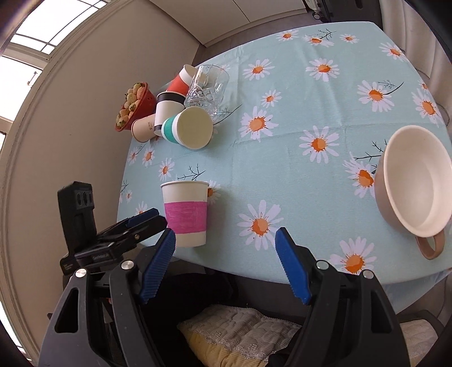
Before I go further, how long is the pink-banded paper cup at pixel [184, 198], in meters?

roughly 0.092 m

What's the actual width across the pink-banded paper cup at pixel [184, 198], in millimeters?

roughly 60 mm

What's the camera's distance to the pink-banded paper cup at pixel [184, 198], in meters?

roughly 0.230 m

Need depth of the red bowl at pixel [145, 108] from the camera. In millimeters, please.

roughly 444 mm

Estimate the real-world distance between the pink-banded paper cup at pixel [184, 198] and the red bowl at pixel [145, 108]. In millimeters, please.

roughly 378 mm

